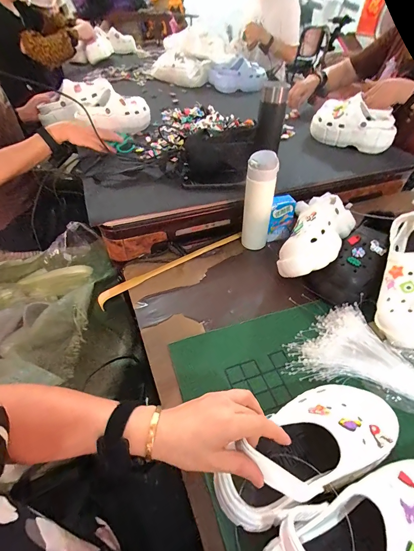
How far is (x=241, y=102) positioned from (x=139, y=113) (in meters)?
0.663

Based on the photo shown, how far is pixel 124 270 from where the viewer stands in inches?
26.69

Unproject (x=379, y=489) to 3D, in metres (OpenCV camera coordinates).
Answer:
(0.179, 0.221, 0.293)

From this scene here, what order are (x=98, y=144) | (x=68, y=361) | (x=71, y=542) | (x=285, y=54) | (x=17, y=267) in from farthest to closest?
(x=285, y=54)
(x=98, y=144)
(x=17, y=267)
(x=68, y=361)
(x=71, y=542)

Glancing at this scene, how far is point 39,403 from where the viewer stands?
31.1 centimetres

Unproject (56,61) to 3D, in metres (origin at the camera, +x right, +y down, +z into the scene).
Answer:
(-0.839, -1.194, 1.576)

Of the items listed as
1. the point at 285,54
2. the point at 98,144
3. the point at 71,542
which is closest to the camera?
the point at 71,542

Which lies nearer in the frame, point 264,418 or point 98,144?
point 264,418

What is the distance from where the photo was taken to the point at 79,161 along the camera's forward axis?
0.821 metres

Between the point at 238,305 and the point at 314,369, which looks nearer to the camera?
the point at 314,369

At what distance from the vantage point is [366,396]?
39.9 cm

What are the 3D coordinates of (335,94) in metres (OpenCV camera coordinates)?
(0.536, -0.753, 1.178)

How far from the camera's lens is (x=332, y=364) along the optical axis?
0.474 m

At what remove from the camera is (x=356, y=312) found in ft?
1.783

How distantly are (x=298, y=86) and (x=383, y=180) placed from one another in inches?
19.56

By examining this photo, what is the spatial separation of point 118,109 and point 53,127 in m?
0.229

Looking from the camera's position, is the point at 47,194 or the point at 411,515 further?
the point at 47,194

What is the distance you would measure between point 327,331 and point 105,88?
92.3 cm

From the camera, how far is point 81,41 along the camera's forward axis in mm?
1503

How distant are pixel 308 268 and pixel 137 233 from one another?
1.257 ft

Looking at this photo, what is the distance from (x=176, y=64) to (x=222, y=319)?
129.6cm

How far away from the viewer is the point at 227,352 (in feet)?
1.682

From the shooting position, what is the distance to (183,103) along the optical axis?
1197 mm
